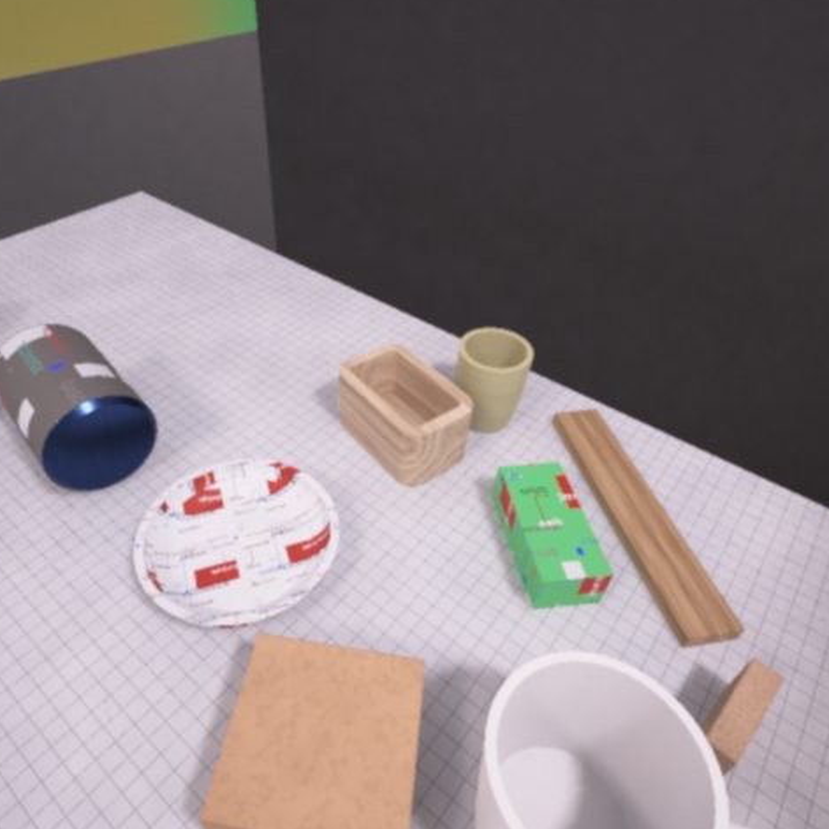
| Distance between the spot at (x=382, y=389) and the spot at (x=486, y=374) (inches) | 4 |
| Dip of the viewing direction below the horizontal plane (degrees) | 42 |
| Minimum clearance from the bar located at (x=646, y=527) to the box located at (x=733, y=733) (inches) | 1 |
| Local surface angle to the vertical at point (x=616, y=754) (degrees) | 5 |
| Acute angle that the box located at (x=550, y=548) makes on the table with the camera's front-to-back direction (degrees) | 14 |
